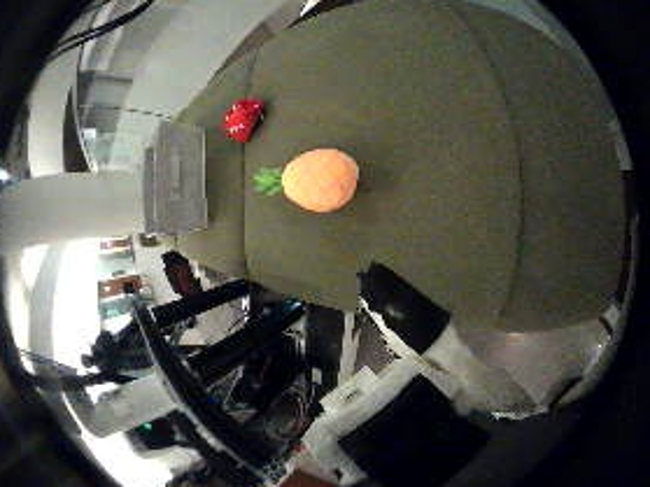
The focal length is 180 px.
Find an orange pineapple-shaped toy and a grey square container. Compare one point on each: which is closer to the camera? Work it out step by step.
Orange pineapple-shaped toy: pixel (320, 180), depth: about 20.2 cm
Grey square container: pixel (173, 178), depth: about 40.1 cm
Depths: 20.2 < 40.1
Answer: orange pineapple-shaped toy
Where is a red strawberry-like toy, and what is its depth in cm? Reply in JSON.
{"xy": [243, 120], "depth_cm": 31.7}
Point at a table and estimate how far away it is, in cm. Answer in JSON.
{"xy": [448, 131], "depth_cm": 19.5}
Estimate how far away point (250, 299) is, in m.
0.602
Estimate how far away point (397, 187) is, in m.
0.245
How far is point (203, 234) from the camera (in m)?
0.538
